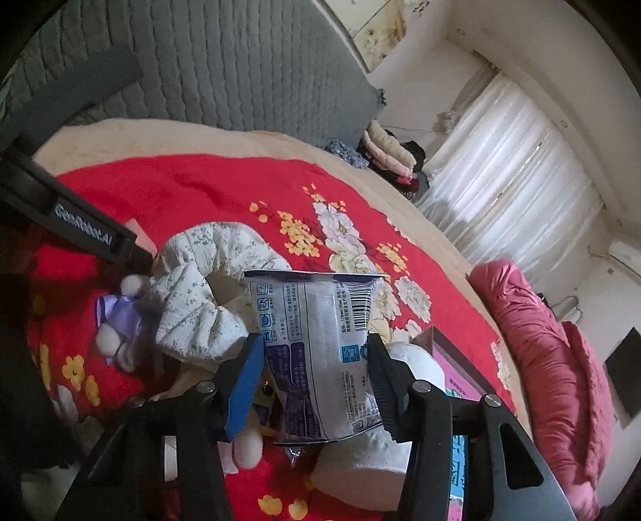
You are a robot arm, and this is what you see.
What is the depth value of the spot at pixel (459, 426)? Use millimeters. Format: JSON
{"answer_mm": 61}
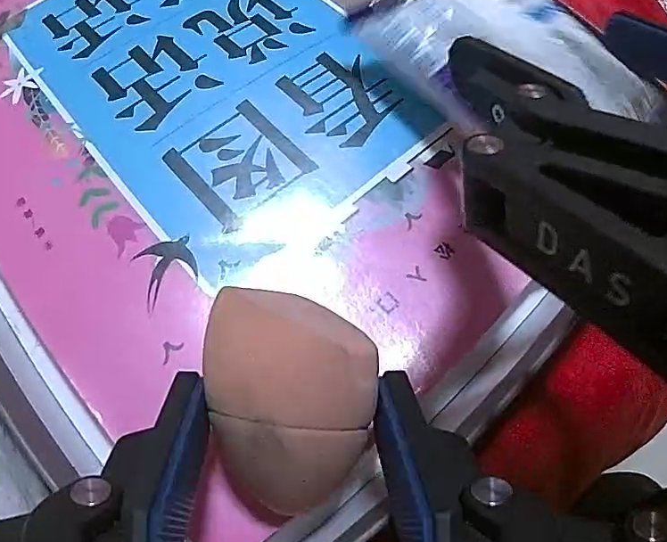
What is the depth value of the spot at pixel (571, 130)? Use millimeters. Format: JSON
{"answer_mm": 101}
